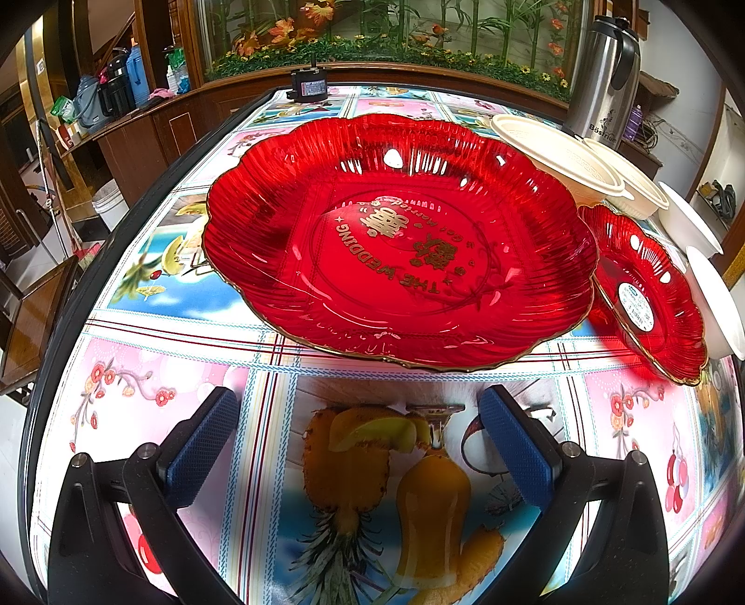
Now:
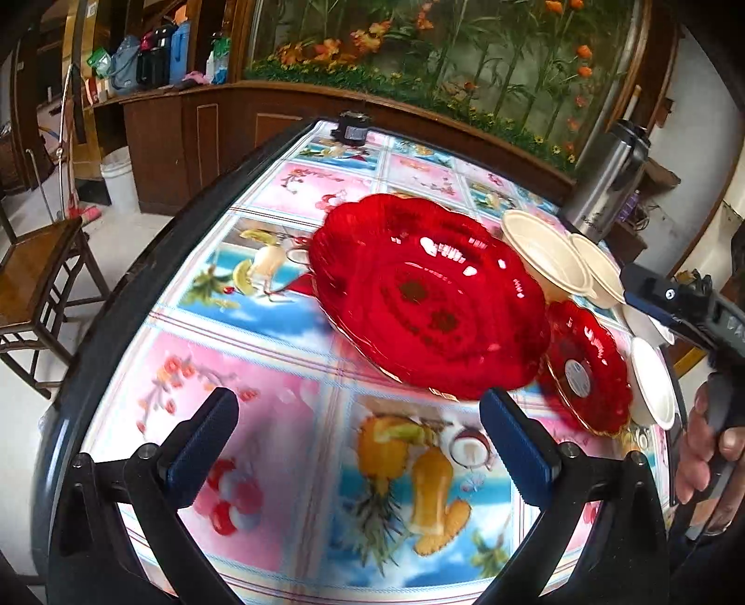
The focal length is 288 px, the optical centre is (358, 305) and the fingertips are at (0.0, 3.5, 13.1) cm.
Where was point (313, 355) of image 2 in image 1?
[242, 331]
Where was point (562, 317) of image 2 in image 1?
[599, 227]
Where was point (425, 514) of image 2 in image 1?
[424, 558]
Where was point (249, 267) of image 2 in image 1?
[180, 244]
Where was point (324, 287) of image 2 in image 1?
[245, 241]
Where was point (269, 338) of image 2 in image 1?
[191, 320]
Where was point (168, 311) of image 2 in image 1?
[99, 314]
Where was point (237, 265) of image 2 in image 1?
[167, 246]
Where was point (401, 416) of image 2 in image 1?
[373, 405]
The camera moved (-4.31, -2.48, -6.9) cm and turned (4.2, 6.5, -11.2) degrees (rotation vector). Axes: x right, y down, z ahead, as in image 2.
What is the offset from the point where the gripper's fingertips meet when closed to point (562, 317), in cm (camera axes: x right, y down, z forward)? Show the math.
Match in image 1: (599, 227)
Lens distortion: too large to triangulate
Estimated depth ≈ 25.6 cm
Right of the camera ≈ 22.3 cm
Down from the camera ≈ 1.3 cm
Offset = (right, down, depth) - fingertips = (22.3, 1.3, 25.6) - (0.0, 3.5, 13.1) = (22.3, -2.2, 12.5) cm
Would closing now pinch that exact spot? no
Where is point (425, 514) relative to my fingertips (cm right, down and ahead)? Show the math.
Match in image 1: (424, 558)
Lens distortion: too large to triangulate
Estimated depth ≈ 13.7 cm
Right of the camera ≈ 4.1 cm
Down from the camera ≈ 12.7 cm
Offset = (right, down, depth) - fingertips = (4.1, 12.7, 13.7) - (0.0, 3.5, 13.1) = (4.1, 9.2, 0.6) cm
Would closing now pinch that exact spot? no
